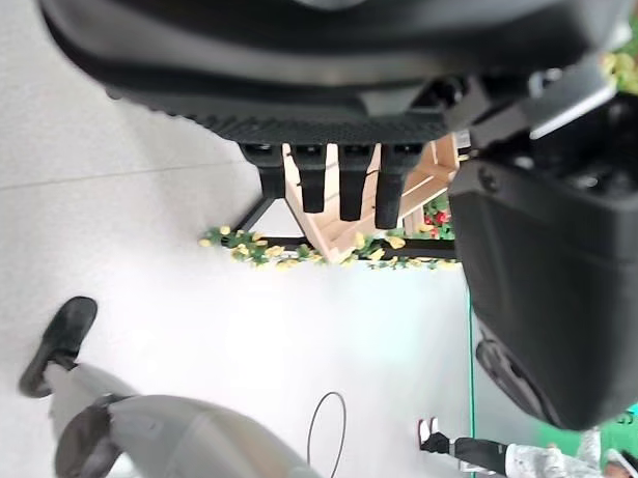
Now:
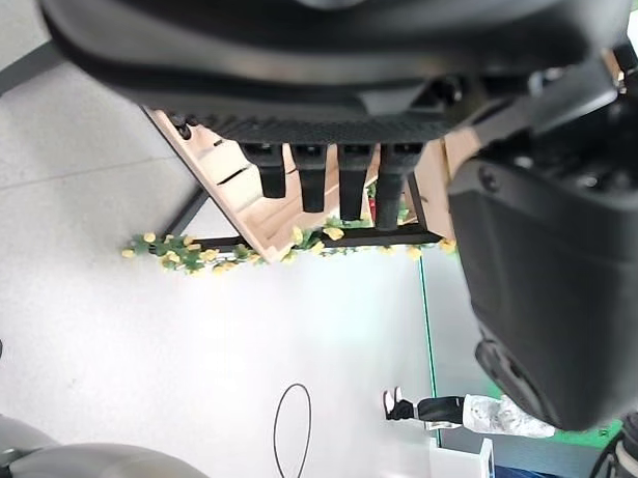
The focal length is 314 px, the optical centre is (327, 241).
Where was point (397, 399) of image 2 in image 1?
[433, 431]
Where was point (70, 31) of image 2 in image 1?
on the gripper
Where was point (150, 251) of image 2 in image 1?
[223, 243]
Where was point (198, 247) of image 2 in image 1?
[265, 243]
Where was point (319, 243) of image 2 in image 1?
[379, 250]
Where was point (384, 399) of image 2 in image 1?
[419, 428]
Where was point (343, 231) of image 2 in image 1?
[405, 241]
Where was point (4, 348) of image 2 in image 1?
[98, 311]
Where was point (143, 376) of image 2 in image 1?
[202, 357]
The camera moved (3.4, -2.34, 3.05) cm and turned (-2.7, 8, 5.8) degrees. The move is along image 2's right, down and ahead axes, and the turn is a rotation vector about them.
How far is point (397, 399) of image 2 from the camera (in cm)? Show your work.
Same point in image 1: (433, 431)
Lens distortion: small
With the camera's turn undone = (433, 431) rotated by (2.7, -8, -5.8) degrees = (401, 396)
Disparity in x = 401 - 397 = 4 px, too small to triangulate
Depth ≈ 240.9 cm
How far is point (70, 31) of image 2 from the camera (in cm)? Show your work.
Same point in image 1: it moves with the camera, so can't triangulate
Depth ≈ 4.5 cm
